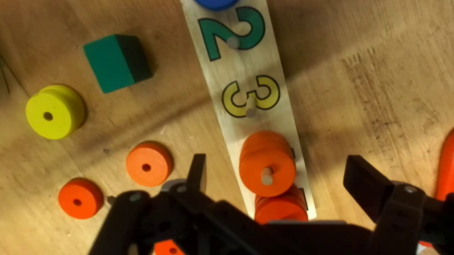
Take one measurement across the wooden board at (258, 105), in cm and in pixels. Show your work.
Real span ≈ 5.3 cm
Edges: (217, 118), (288, 96)
Span in the image = √((288 − 217)² + (118 − 96)²) = 74 px
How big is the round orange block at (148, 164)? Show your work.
Real span ≈ 3.7 cm
Edges: (133, 180), (165, 148)
Span in the image = √((165 − 133)² + (180 − 148)²) = 45 px
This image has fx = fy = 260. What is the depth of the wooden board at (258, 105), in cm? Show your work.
Distance from the camera = focal length × real span ÷ span in the image = 260 × 5.3 ÷ 74 = 18.6 cm
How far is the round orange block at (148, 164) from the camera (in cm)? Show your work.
Distance from the camera = focal length × real span ÷ span in the image = 260 × 3.7 ÷ 45 = 21.4 cm
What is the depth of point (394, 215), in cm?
9.1
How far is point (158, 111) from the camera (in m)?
0.205
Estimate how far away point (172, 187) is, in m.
0.115
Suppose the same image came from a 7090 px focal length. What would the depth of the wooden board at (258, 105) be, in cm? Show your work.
Distance from the camera = focal length × real span ÷ span in the image = 7090 × 5.3 ÷ 74 = 507.8 cm
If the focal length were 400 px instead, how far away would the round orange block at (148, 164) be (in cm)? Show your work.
Distance from the camera = focal length × real span ÷ span in the image = 400 × 3.7 ÷ 45 = 32.9 cm
